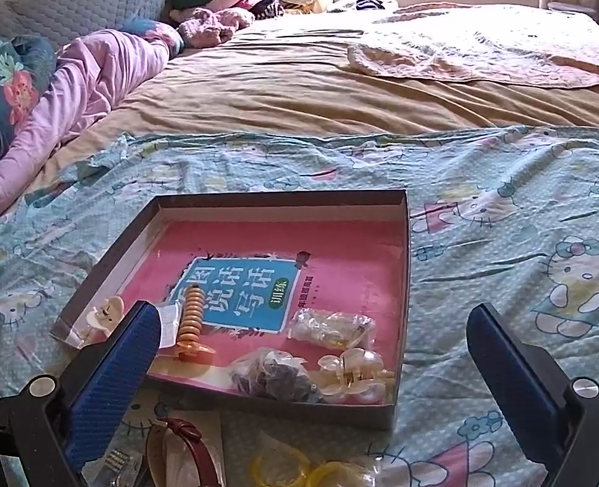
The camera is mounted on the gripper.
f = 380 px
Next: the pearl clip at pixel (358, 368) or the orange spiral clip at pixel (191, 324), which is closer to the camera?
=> The pearl clip
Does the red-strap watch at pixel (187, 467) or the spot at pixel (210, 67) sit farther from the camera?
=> The spot at pixel (210, 67)
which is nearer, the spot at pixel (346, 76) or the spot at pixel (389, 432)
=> The spot at pixel (389, 432)
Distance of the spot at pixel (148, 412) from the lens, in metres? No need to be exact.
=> ~0.27m
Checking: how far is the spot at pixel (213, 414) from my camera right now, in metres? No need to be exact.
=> ~0.26m
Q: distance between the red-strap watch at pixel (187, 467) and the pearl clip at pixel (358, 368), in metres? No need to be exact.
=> ~0.13m
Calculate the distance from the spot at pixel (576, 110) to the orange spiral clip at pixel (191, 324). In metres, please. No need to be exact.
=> ~0.65m
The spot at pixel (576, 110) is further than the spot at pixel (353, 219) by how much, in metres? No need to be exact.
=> ~0.09m
